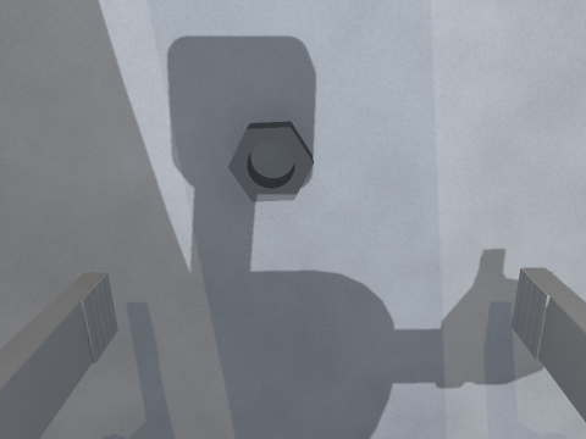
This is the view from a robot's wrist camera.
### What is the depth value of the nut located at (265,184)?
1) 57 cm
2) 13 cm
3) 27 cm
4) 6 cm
2

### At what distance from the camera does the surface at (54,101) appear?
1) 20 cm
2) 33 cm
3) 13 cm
3

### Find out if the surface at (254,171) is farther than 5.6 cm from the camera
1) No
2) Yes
2

